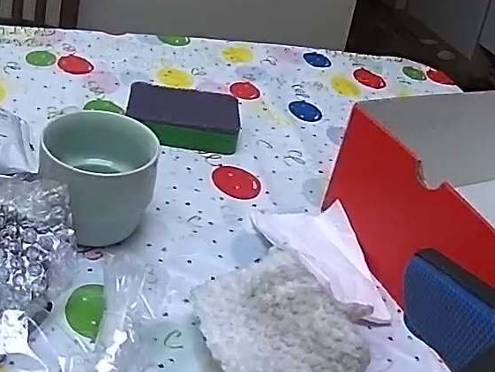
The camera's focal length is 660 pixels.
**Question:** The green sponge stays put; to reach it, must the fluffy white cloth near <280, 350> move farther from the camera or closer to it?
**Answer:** farther

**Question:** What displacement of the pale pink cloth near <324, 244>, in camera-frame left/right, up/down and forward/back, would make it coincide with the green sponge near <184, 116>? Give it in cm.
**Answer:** 10.9cm left, 9.7cm up, 10.3cm forward

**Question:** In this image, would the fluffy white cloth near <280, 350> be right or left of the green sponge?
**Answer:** right

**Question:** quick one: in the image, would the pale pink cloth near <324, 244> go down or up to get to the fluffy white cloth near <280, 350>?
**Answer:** down

